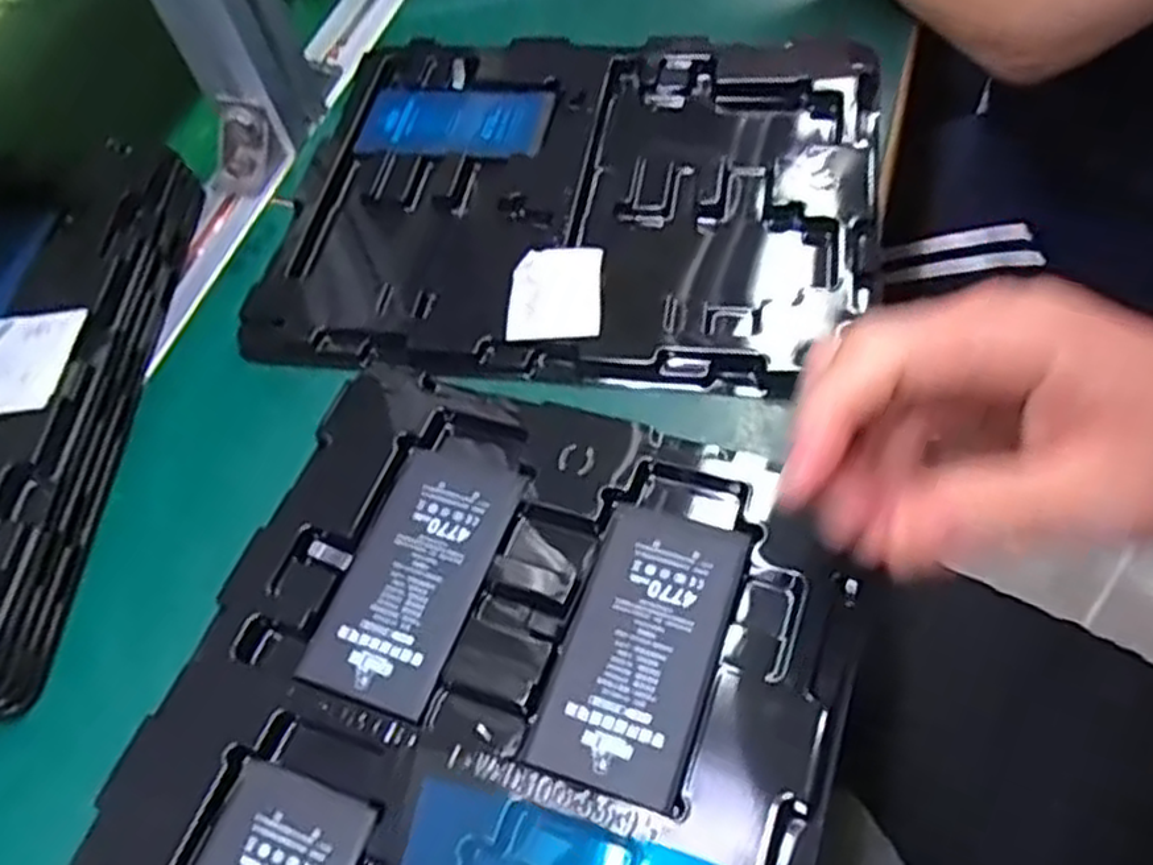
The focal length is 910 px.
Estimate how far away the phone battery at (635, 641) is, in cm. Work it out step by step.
Opposite edges: (688, 519), (598, 791)
Actual size ≈ 9.7 cm
Size in the image = √((688 − 598)² + (791 − 519)²) = 287 px
Distance from the camera = focal length × actual size ÷ size in the image = 910 × 9.7 ÷ 287 = 30.8 cm
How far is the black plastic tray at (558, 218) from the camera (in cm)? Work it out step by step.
Opposite edges: (261, 276), (874, 292)
Actual size ≈ 29.0 cm
Size in the image = √((874 − 261)² + (292 − 276)²) = 613 px
Distance from the camera = focal length × actual size ÷ size in the image = 910 × 29.0 ÷ 613 = 43.1 cm
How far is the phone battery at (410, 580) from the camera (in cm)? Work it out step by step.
Opposite edges: (473, 443), (355, 699)
Actual size ≈ 10.4 cm
Size in the image = √((473 − 355)² + (699 − 443)²) = 282 px
Distance from the camera = focal length × actual size ÷ size in the image = 910 × 10.4 ÷ 282 = 33.6 cm
